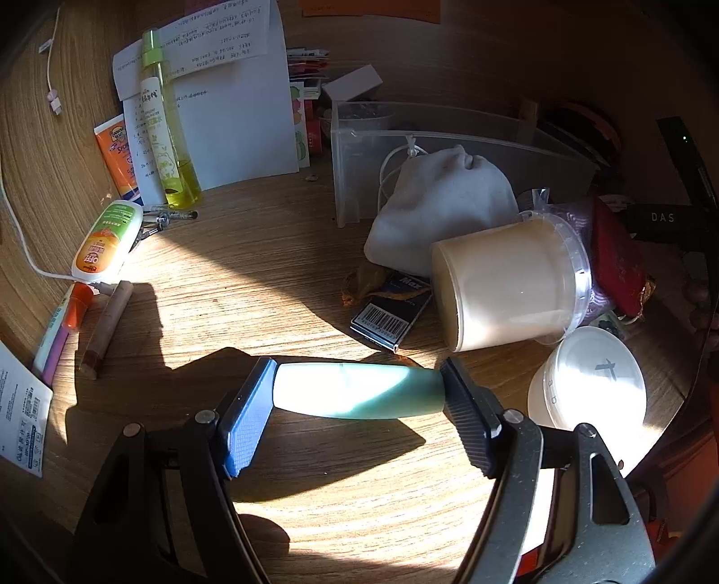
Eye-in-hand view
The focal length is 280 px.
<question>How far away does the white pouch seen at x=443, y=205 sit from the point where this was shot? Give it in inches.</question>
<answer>~5.5 inches</answer>
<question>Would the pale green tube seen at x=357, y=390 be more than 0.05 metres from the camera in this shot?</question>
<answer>yes</answer>
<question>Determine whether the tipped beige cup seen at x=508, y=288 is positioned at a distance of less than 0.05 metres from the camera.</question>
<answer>no</answer>
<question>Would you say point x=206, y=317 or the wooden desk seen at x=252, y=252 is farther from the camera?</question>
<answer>the wooden desk seen at x=252, y=252</answer>
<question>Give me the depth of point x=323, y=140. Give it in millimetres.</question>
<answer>~329 millimetres</answer>
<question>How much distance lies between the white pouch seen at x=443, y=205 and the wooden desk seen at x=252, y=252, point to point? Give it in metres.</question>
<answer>~0.137 metres</answer>
